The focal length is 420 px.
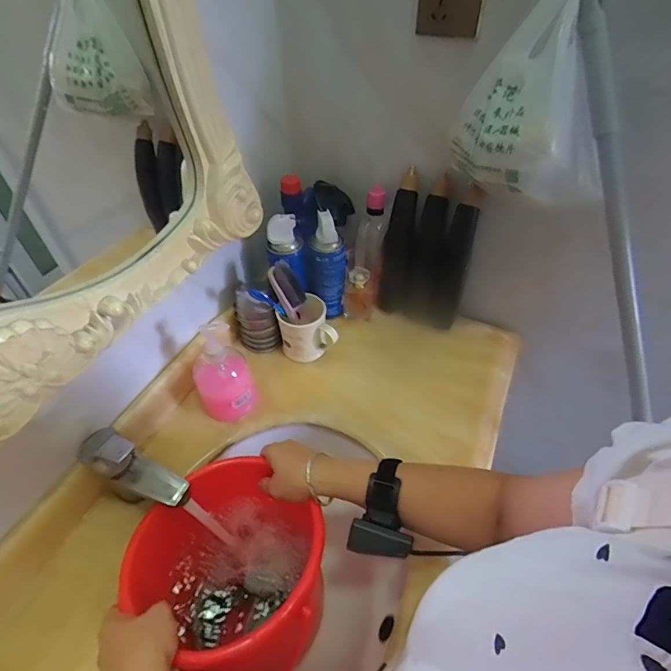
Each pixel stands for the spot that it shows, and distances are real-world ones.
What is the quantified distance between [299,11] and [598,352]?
0.73 meters

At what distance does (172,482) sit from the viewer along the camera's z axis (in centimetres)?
51.2

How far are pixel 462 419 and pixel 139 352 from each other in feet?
1.61

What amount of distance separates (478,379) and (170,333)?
0.50 m

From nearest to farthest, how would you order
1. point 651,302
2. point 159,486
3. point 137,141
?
point 159,486 → point 651,302 → point 137,141

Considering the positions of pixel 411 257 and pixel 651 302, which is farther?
pixel 411 257

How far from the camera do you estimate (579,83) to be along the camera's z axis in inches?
18.49

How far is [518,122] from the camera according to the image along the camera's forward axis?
1.562 feet

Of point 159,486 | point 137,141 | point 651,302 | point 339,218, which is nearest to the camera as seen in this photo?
point 159,486

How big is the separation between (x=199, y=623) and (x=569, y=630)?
45.1 cm

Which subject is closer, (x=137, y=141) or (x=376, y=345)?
(x=376, y=345)

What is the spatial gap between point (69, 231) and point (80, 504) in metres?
1.11

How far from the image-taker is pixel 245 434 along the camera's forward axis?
66.5 centimetres

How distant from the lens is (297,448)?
54.9cm

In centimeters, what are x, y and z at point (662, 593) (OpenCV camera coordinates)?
(13.7, 10.8, 17.7)

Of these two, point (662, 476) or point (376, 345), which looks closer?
point (662, 476)

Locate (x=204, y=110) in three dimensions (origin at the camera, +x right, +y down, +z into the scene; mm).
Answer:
(-158, -272, 511)

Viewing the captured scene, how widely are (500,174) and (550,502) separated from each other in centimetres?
37.3

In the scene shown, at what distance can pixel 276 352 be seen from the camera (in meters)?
0.76

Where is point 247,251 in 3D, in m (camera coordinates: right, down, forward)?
(-0.158, -0.152, 0.760)

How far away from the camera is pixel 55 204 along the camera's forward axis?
1285 mm

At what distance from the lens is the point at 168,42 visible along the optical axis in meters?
0.44

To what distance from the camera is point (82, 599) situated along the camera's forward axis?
50.2cm
